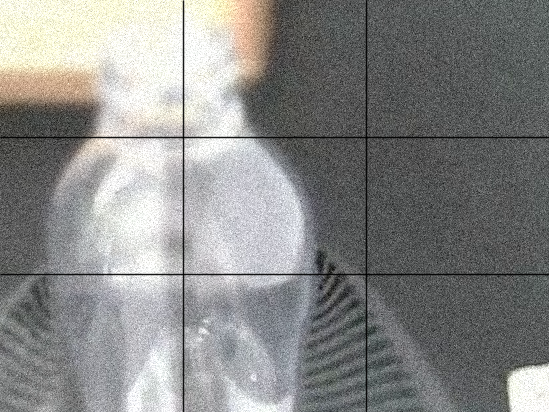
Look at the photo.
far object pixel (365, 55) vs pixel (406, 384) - Pixel (365, 55)
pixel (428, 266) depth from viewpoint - 32.3 centimetres
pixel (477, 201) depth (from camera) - 33.4 centimetres
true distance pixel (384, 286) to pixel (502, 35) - 15.5 centimetres
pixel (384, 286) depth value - 31.5 centimetres
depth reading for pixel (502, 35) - 34.7 centimetres
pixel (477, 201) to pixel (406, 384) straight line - 25.7 centimetres
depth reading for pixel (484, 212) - 33.4 centimetres
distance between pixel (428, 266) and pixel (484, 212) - 4.4 centimetres
